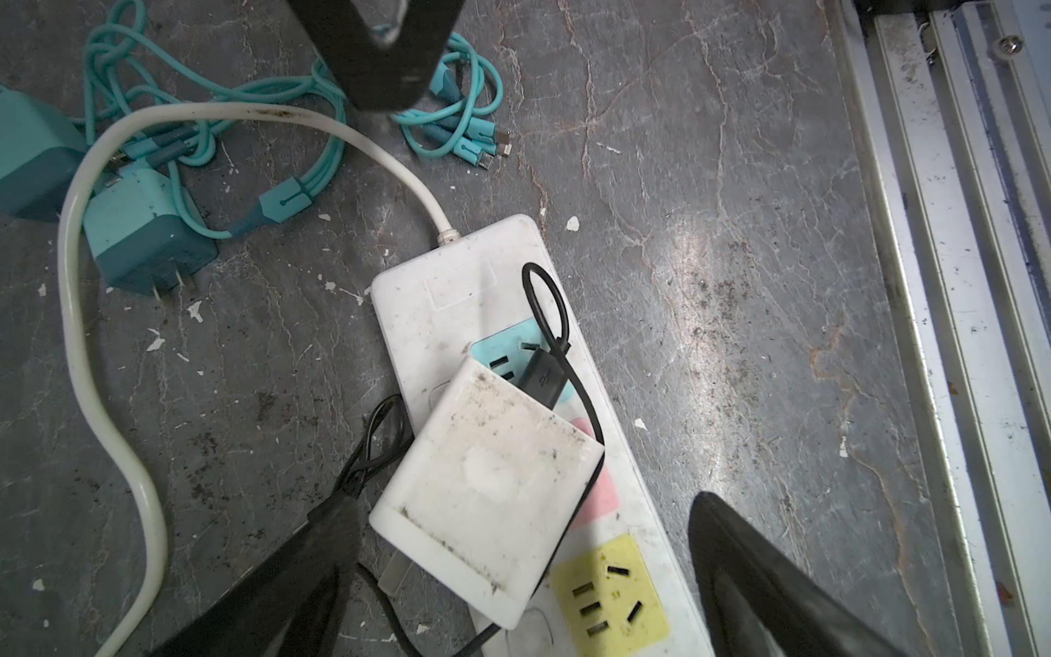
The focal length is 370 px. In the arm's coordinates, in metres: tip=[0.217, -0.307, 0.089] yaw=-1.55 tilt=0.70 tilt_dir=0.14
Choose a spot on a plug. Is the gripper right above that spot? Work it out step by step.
Plug: pixel (489, 483)
Where the gripper would land: (528, 504)
Gap right in the picture ≈ -0.012 m
Gap up in the picture ≈ 0.006 m
Picture right, in the arm's axes = (cos(yaw), sin(yaw)) = (cos(-1.55), sin(-1.55)) = (0.021, -1.000)
Picture up, in the arm's axes = (-sin(yaw), cos(yaw)) = (1.000, 0.021)
Move = gap right × picture right + gap up × picture up = -0.012 × (0.021, -1.000) + 0.006 × (1.000, 0.021) = (0.006, 0.012) m
Target = tip + move = (0.217, -0.307) + (0.006, 0.012) = (0.223, -0.295) m
Length of the move = √(0.006² + 0.012²) = 0.013 m
Lined up (within 0.02 m)? 0.013 < 0.02, so yes
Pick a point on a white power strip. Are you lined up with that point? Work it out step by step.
White power strip: pixel (455, 285)
Where the gripper would land: (528, 504)
Gap right in the picture ≈ -0.032 m
Gap up in the picture ≈ 0.075 m
Picture right, in the arm's axes = (cos(yaw), sin(yaw)) = (cos(-1.55), sin(-1.55)) = (0.021, -1.000)
Picture up, in the arm's axes = (-sin(yaw), cos(yaw)) = (1.000, 0.021)
Move = gap right × picture right + gap up × picture up = -0.032 × (0.021, -1.000) + 0.075 × (1.000, 0.021) = (0.074, 0.034) m
Target = tip + move = (0.217, -0.307) + (0.074, 0.034) = (0.291, -0.273) m
Length of the move = √(0.074² + 0.034²) = 0.081 m
Lined up (within 0.02 m)? 0.081 ≥ 0.02, so no
